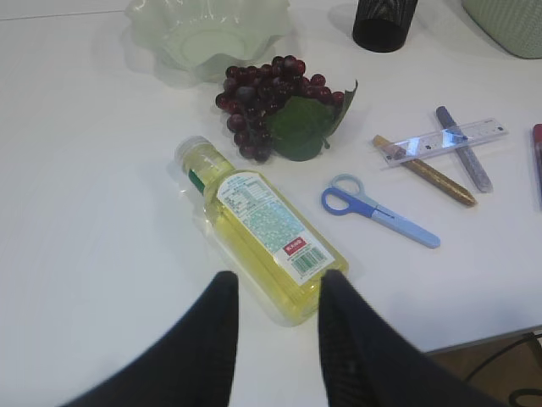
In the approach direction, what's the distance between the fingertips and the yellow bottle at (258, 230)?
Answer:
204 mm along the approach axis.
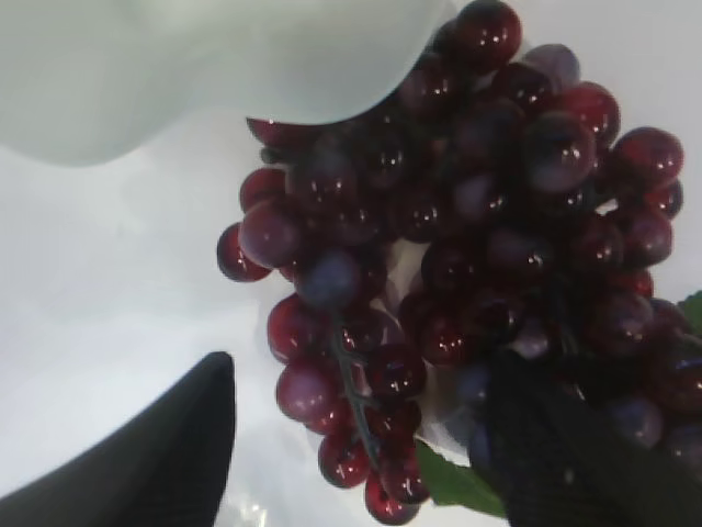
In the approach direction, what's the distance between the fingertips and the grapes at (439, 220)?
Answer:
35 mm along the approach axis.
